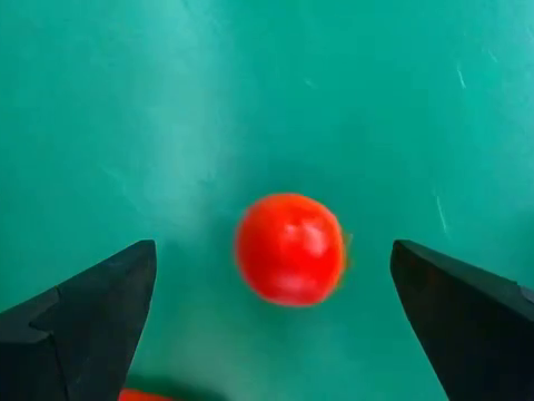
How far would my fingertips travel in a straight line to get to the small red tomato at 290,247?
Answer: 10mm.
